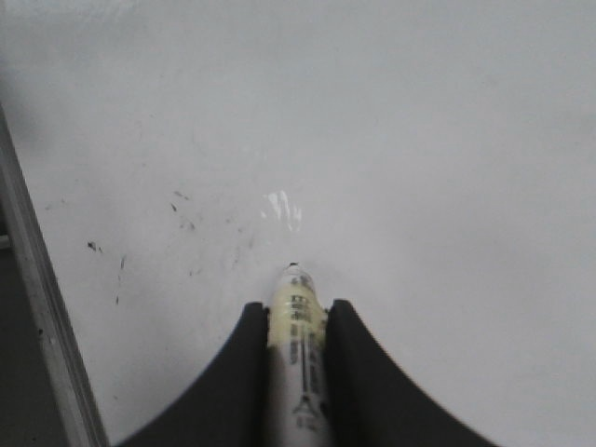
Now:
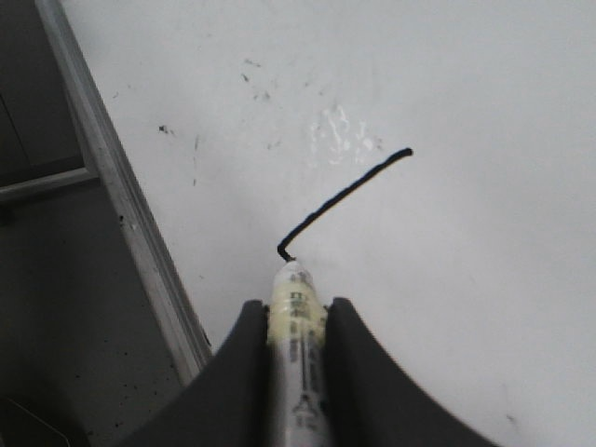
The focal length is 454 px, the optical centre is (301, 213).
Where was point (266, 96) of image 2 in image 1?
[192, 226]
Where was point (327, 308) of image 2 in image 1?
on the gripper
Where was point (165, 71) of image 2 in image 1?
[99, 190]
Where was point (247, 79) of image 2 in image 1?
[175, 209]
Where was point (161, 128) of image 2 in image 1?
[90, 244]
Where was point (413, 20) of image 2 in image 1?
[318, 180]
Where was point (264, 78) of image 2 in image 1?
[190, 210]
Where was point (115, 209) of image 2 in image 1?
[36, 322]
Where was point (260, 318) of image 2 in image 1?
on the gripper
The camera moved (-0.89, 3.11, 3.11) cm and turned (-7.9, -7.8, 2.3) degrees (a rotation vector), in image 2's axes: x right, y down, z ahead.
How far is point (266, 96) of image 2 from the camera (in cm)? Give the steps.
Match in image 1: (192, 226)
Lens distortion: small
Corrected for the turn = (192, 226) rotated by (7.9, 7.8, -2.3) degrees = (255, 167)
Parallax in y = 167 − 96 = 71 px
Pixels from centre = 167 − 213 = -46 px
Depth = (focal length × move down − pixels from centre × move ahead) / parallax = (454 × 3.11 − (-46) × 3.11) / 71 = (1411.94 − (-143.06)) / 71 = 1555 / 71 = 21.9 cm
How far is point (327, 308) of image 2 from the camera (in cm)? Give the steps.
Match in image 1: it moves with the camera, so can't triangulate
Depth ≈ 11.0 cm
